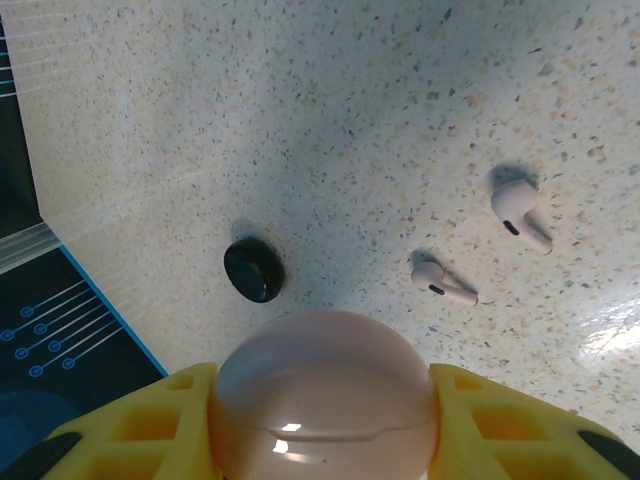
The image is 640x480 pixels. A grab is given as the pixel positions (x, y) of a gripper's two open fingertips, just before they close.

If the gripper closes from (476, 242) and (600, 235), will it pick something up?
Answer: No

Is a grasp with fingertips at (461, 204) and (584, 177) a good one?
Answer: Yes

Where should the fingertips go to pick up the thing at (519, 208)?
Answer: [[461, 194], [601, 230]]

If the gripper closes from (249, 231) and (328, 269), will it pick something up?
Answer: No

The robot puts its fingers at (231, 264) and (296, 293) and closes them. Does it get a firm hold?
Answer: Yes

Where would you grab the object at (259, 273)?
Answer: [[230, 227], [288, 305]]

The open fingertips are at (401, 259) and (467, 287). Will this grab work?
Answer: No

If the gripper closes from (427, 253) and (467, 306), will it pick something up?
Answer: No

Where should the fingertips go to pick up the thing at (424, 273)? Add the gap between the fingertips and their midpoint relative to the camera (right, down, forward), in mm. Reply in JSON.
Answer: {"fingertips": [[440, 303], [455, 253]], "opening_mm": 32, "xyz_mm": [61, 17, 190]}

